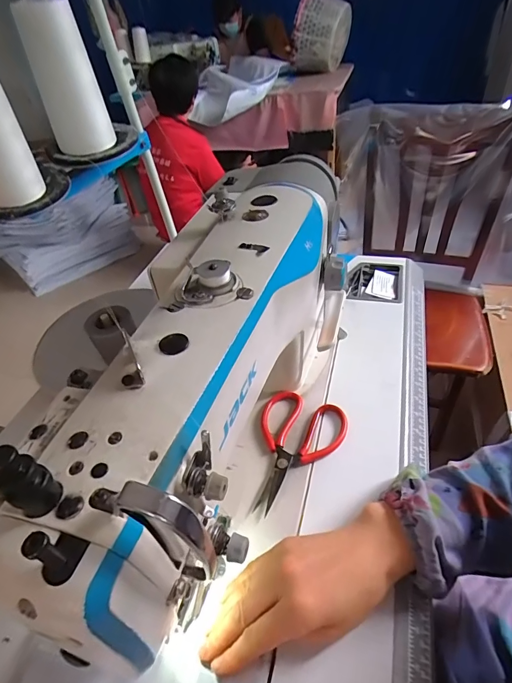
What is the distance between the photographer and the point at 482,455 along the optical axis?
371 millimetres

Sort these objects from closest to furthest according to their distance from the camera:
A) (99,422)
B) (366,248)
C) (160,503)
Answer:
(160,503) < (99,422) < (366,248)

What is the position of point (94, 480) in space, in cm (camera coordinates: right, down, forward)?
(-8.1, 6.9, 19.1)

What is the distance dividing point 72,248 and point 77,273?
0.16 m

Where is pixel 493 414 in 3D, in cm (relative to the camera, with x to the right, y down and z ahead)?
(67.4, 20.8, 109.0)

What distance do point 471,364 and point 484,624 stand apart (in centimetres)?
66.0

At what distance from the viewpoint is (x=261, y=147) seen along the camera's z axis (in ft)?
7.11

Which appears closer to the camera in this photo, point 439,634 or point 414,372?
point 439,634

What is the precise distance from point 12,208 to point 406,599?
56.6 cm

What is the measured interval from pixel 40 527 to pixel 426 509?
0.28 metres

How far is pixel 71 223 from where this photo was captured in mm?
2020

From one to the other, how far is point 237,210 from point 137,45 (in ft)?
7.72

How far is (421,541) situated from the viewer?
0.31 meters

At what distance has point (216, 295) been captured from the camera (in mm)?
295

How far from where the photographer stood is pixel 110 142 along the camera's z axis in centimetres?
54.1

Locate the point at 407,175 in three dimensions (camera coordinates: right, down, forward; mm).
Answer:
(416, -456, 1054)

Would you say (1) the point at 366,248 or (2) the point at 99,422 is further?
(1) the point at 366,248

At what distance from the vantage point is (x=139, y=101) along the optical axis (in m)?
1.97

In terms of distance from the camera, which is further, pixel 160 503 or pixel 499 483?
pixel 499 483

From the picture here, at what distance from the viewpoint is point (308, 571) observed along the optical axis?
30.6cm

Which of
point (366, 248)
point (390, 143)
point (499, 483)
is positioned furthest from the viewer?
point (366, 248)

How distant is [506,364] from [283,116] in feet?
5.57

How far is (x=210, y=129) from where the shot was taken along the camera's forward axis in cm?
205.4
